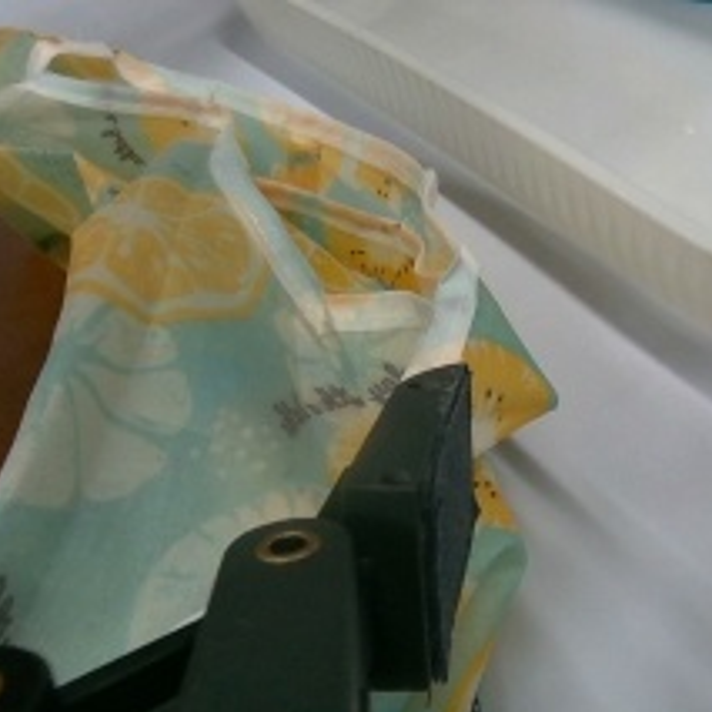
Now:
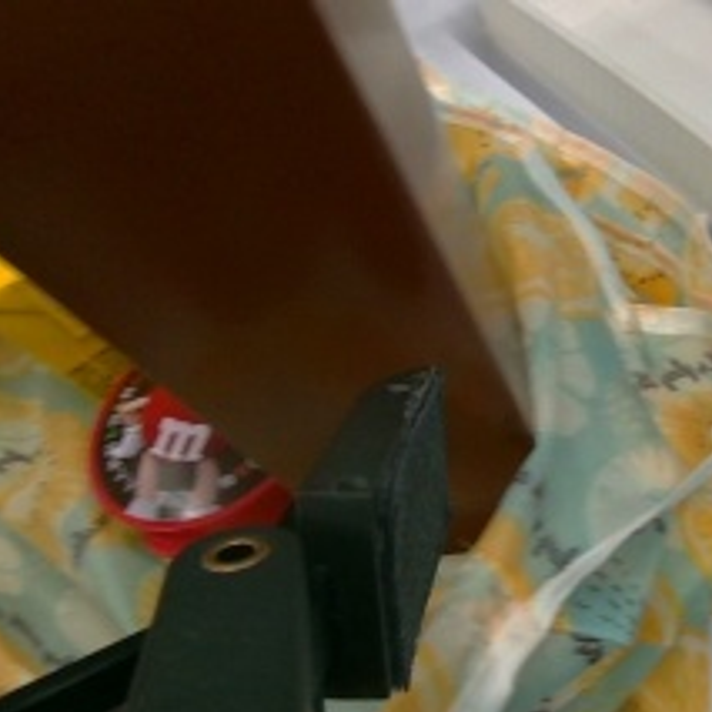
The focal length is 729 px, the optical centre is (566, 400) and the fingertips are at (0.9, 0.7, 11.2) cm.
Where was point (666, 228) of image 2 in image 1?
[408, 204]
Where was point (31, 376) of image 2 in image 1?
out of view
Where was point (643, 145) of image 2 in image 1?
[410, 116]
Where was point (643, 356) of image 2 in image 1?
[344, 364]
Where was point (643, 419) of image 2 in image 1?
[280, 454]
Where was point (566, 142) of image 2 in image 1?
[293, 120]
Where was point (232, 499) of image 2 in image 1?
out of view
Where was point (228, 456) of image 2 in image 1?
out of view
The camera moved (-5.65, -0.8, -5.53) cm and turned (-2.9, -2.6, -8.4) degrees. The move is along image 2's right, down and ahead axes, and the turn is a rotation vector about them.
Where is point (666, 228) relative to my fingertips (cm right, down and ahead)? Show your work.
In image 1: (408, 204)
Lens distortion: small
Corrected for the turn = (408, 204) rotated by (2.9, 2.6, 8.4) degrees = (473, 147)
Disparity in x = 473 - 666 = -193 px
Pixels from centre = 473 - 566 = -93 px
Depth = (focal length × move right - pixels from centre × move ahead) / disparity = (729 × (-5.65) - (-93) × (-5.53)) / (-193) = (-4118.85 - 514.29) / (-193) = -4633.14 / (-193) = 24.0 cm
Right of the camera = (x - centre x) × depth / focal length = (666 - 566) × 24.0 / 729 = 3.3 cm
Down from the camera = (y - centre y) × depth / focal length = (228 - 400) × 24.0 / 729 = -5.7 cm
From the fingertips = (right, down, depth) - fingertips = (3.3, -5.7, 24.0) - (0.9, 0.7, 11.2) = (2.4, -6.4, 12.8) cm
Between the fingers? no
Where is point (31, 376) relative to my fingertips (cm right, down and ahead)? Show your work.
In image 1: out of view, so can't triangulate
Depth ≈ 21.5 cm
Right of the camera = (x - centre x) × depth / focal length = (31 - 566) × 21.5 / 729 = -15.8 cm
Down from the camera = (y - centre y) × depth / focal length = (376 - 400) × 21.5 / 729 = -0.7 cm
From the fingertips = (right, down, depth) - fingertips = (-15.8, -0.7, 21.5) - (0.9, 0.7, 11.2) = (-16.7, -1.4, 10.3) cm
Between the fingers? no
